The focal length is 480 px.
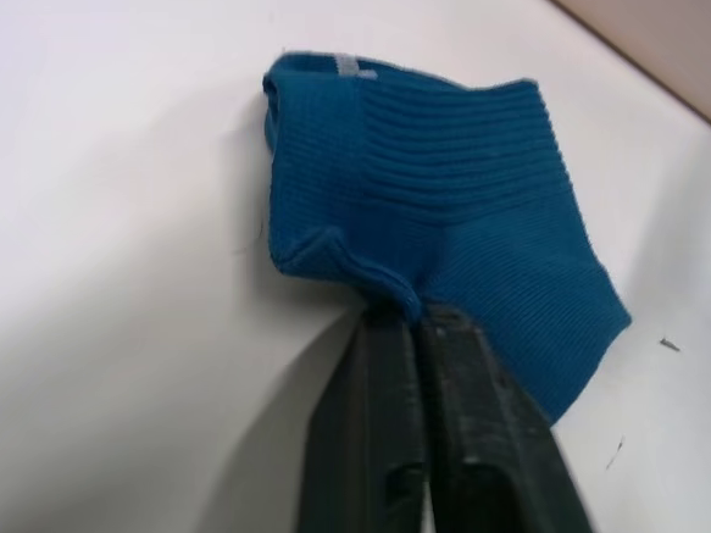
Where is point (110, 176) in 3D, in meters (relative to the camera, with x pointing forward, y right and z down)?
(0.093, -0.047, -0.017)

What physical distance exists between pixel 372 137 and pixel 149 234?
0.159 ft

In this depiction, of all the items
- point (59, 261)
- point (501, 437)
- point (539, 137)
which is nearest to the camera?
point (501, 437)

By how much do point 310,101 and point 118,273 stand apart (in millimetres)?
49

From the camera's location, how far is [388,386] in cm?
6.4

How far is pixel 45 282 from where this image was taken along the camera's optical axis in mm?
83

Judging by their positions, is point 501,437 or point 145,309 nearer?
point 501,437

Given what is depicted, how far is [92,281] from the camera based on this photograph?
0.085 meters

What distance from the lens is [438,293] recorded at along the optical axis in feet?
0.325

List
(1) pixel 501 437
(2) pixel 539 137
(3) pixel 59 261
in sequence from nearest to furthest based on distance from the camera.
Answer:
(1) pixel 501 437 < (3) pixel 59 261 < (2) pixel 539 137

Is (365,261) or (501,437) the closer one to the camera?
(501,437)

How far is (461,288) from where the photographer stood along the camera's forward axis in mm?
101

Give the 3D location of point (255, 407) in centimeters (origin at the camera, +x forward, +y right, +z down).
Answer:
(8.7, -1.8, 2.5)

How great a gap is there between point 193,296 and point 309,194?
0.029 metres

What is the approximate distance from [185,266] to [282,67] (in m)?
0.047

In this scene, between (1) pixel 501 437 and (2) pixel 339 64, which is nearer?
(1) pixel 501 437

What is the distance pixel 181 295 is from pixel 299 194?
0.029 metres

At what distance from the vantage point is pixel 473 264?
103mm

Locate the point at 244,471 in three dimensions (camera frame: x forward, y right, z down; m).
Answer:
(0.082, -0.019, 0.035)

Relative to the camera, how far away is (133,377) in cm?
8.2

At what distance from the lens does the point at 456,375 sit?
6.6 cm

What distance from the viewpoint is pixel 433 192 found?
10.4 cm

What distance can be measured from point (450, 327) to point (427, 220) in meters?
0.032
